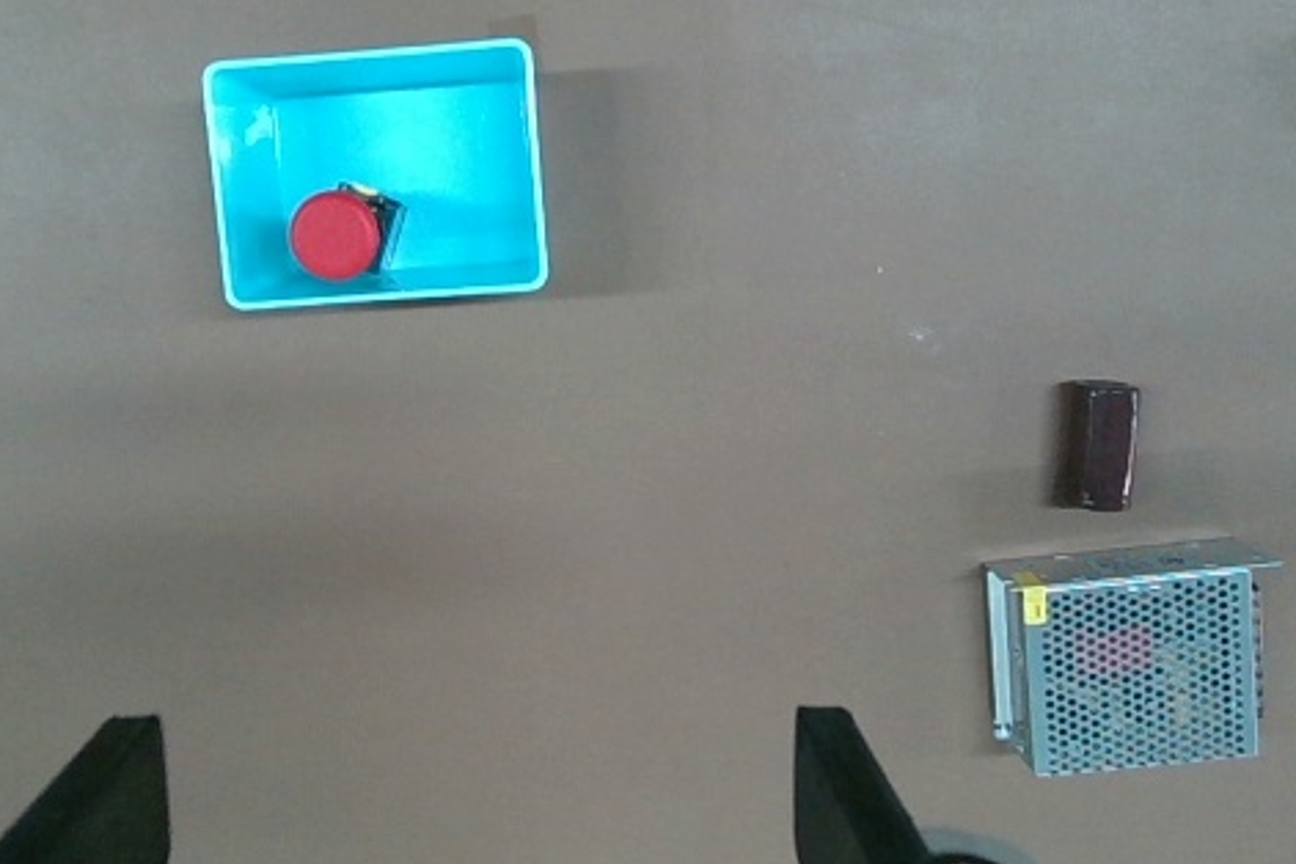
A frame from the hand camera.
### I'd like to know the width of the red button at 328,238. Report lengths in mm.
About 39 mm.

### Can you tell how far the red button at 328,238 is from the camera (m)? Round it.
About 0.46 m.

